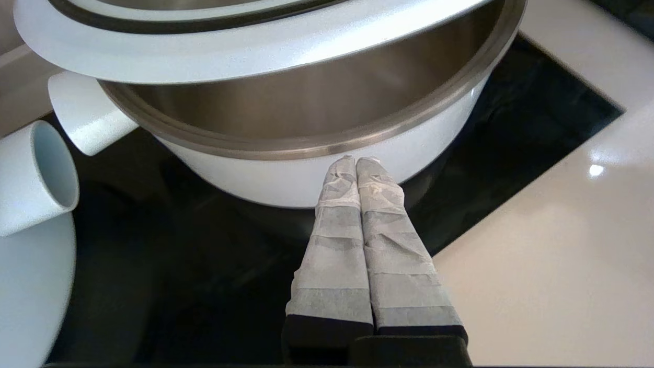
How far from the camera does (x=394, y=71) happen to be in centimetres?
33.5

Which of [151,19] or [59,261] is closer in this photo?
[151,19]

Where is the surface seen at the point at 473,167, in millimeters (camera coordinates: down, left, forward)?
(-15, -130, 300)

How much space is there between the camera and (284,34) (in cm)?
13.2

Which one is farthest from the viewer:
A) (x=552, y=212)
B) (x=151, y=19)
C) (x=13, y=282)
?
(x=552, y=212)

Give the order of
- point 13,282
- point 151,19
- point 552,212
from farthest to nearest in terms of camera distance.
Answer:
point 552,212, point 13,282, point 151,19

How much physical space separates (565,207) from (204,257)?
0.305 m

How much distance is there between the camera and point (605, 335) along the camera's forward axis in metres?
0.238

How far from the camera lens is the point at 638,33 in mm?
351

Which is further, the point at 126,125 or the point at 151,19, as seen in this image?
the point at 126,125

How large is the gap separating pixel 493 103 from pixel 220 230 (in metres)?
0.281

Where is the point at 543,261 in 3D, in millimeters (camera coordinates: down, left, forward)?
(61, -170, 262)

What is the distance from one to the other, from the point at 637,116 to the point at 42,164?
0.496 meters

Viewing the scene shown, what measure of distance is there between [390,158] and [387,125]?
0.145 ft

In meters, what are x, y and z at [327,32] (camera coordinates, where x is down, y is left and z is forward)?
(-0.059, 0.000, 0.132)

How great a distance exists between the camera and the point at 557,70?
1.100 ft

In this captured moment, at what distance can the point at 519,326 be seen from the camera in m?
0.243

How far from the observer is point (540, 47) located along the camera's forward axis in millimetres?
348

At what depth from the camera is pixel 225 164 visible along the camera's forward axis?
219 mm

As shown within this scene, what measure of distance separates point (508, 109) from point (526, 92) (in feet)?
0.094

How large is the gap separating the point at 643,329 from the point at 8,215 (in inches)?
17.41

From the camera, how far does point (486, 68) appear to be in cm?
19.7
